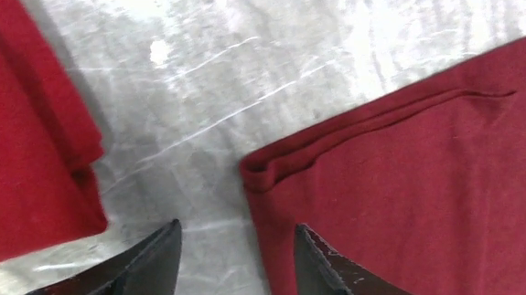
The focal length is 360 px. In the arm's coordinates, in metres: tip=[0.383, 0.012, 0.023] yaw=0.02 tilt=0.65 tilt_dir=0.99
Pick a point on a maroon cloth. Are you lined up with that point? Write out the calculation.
Maroon cloth: at (421, 181)
Going straight down, the gripper lands at: (227, 219)
Offset right in the image ≈ 0.106 m
Offset up in the image ≈ 0.007 m
Image right, in the arm's axes = (cos(yaw), sin(yaw)) = (cos(0.02), sin(0.02)) = (1.000, 0.020)
Image up, in the arm's axes = (-sin(yaw), cos(yaw)) = (-0.020, 1.000)
Move = offset right × image right + offset up × image up = 0.106 × (1.000, 0.020) + 0.007 × (-0.020, 1.000) = (0.106, 0.009) m
Target = tip + move = (0.383, 0.012) + (0.106, 0.009) = (0.489, 0.021) m
Distance to move = √(0.106² + 0.009²) = 0.106 m
Lined up (within 0.02 m)? 0.106 ≥ 0.02, so no
